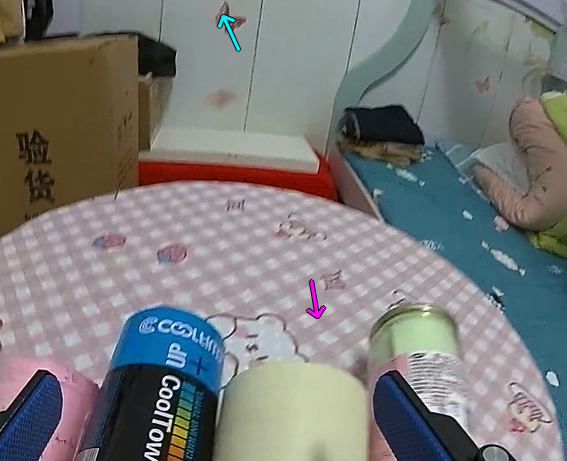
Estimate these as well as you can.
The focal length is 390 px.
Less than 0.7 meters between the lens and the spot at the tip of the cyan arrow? no
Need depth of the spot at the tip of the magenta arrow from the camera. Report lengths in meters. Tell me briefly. I'd say 0.32 meters.
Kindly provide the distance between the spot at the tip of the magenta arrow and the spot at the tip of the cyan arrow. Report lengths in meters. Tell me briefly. 1.45 meters
